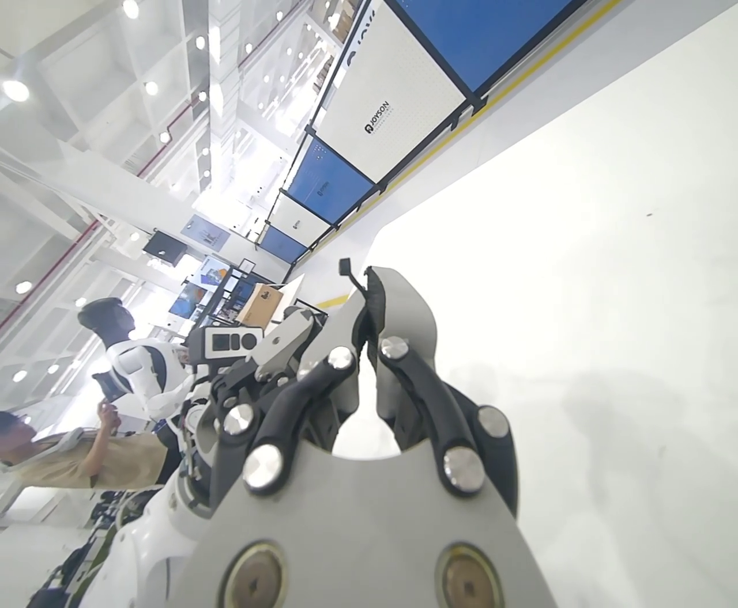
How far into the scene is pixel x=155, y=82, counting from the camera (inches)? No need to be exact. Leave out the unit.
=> 167
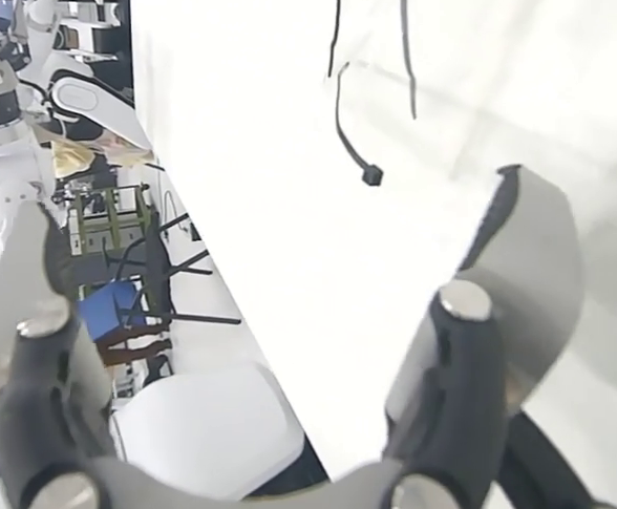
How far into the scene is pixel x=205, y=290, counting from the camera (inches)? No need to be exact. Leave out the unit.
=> 129
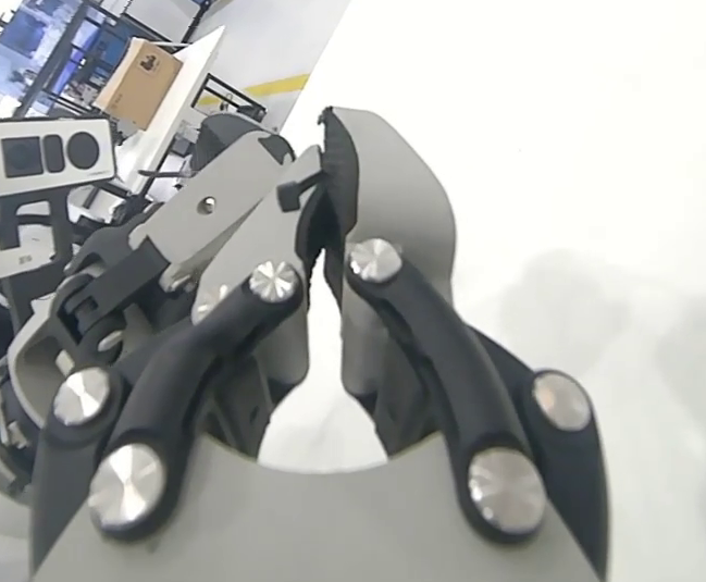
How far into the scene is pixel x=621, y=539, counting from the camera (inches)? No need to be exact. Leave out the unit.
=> 9
